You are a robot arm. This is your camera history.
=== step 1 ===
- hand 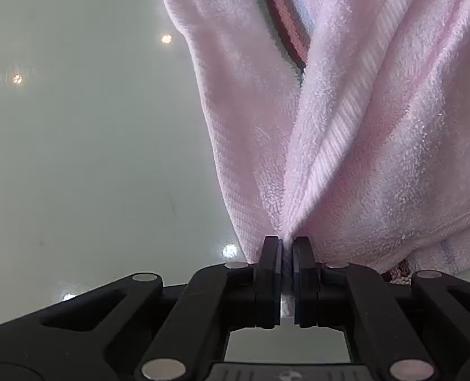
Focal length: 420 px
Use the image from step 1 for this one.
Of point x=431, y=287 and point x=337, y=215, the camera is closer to point x=431, y=287.
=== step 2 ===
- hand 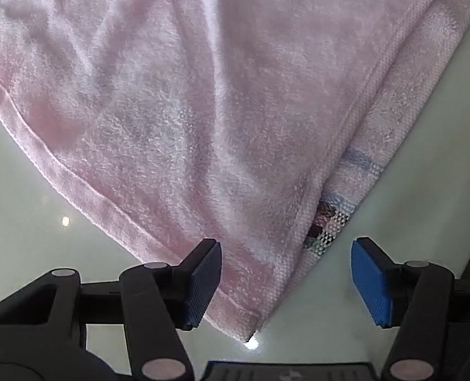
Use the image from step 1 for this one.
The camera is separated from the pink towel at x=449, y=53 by 16.6 centimeters.
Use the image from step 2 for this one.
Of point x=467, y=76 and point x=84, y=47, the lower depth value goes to point x=467, y=76.
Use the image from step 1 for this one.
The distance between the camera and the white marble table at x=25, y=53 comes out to 17.0 centimeters.
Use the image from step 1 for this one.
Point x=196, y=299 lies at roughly 8.8 centimeters from the camera.
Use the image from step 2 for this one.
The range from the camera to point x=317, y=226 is 17.0 centimeters.
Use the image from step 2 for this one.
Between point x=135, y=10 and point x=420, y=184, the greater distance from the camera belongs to point x=135, y=10.
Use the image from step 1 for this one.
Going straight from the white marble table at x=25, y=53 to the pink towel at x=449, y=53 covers 19.5 centimeters.
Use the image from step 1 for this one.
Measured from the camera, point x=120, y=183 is 15.8 centimeters away.
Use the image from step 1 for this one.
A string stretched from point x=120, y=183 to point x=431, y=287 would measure 11.6 centimeters.
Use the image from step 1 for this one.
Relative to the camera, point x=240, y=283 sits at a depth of 10.6 centimeters.
